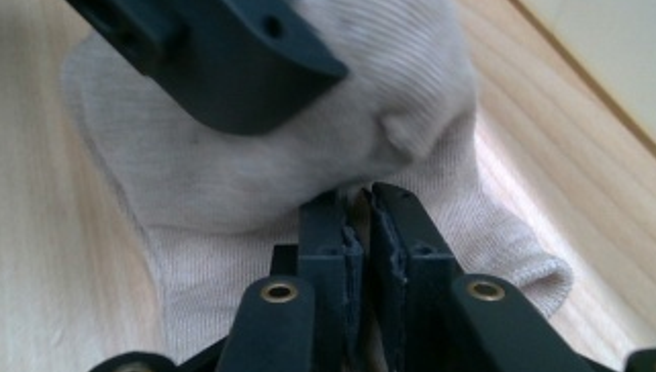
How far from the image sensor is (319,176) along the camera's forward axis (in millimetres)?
87

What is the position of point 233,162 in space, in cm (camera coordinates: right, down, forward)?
(-1.8, -0.5, 8.7)

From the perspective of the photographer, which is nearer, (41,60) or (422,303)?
(422,303)

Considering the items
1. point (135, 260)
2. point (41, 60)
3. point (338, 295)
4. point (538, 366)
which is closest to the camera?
point (538, 366)

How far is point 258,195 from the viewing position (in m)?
0.091

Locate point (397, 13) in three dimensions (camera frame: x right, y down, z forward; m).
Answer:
(0.010, -0.026, 0.067)

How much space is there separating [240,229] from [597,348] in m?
0.087

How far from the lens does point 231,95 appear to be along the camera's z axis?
59 mm

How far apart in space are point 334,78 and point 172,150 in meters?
0.043

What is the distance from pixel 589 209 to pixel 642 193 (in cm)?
1.8

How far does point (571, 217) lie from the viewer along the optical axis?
0.123 m

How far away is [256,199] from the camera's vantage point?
0.301ft

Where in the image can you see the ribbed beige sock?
(191, 176)

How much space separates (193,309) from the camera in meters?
0.090

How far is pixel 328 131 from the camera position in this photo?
0.252 feet

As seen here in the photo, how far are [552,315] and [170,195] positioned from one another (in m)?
0.089

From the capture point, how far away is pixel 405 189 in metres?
0.101

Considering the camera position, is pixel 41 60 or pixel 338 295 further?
pixel 41 60
